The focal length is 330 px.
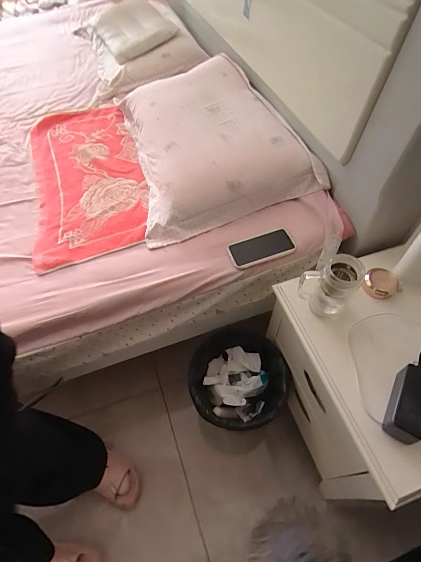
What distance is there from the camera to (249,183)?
33.23 inches

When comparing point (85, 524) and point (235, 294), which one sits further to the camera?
point (85, 524)

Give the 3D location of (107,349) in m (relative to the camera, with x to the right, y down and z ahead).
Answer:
(-0.256, 0.171, 0.824)

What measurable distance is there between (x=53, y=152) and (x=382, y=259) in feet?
3.428

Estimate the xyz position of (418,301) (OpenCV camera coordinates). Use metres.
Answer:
(0.462, 0.045, 0.736)

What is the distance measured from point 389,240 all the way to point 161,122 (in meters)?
0.735

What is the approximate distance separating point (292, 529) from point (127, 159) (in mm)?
1190

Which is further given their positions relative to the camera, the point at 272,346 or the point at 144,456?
the point at 144,456

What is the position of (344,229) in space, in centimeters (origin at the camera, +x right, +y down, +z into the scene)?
(33.0, -12.6, 81.5)

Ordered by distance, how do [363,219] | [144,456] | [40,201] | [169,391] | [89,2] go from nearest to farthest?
1. [363,219]
2. [40,201]
3. [144,456]
4. [169,391]
5. [89,2]

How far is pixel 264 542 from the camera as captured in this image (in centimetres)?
87.3

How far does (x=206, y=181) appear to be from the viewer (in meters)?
0.850

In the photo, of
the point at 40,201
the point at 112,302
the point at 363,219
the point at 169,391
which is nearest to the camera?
the point at 112,302

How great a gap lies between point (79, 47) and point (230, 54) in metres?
0.895

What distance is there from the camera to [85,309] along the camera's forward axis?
30.10 inches

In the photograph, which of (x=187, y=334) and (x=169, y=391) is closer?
(x=187, y=334)

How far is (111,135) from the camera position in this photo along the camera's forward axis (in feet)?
3.821

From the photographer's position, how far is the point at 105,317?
2.497 feet

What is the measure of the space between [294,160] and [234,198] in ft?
0.622

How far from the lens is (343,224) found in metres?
0.820

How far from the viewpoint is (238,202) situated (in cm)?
85.5

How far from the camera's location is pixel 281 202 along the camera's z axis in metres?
0.888

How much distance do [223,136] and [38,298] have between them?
638 millimetres
